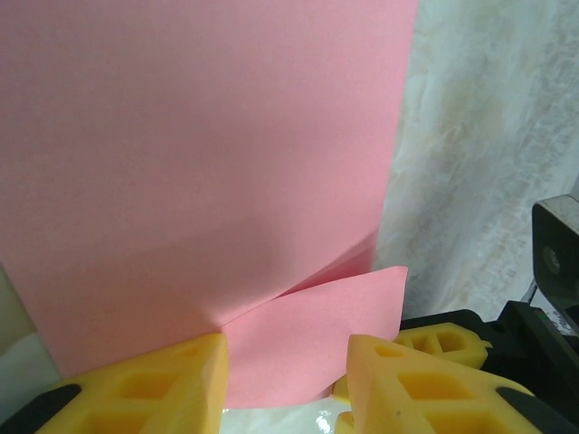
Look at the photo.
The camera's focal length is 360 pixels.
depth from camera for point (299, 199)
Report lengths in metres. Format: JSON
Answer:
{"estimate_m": 0.092}
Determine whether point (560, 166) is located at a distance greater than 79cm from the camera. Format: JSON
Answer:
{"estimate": false}
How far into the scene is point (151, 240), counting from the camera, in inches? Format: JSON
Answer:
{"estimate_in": 2.7}
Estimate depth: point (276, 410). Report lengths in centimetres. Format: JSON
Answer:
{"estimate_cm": 13.0}
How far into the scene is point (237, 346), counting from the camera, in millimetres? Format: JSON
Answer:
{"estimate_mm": 96}
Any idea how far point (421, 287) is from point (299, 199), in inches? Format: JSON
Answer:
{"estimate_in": 4.9}
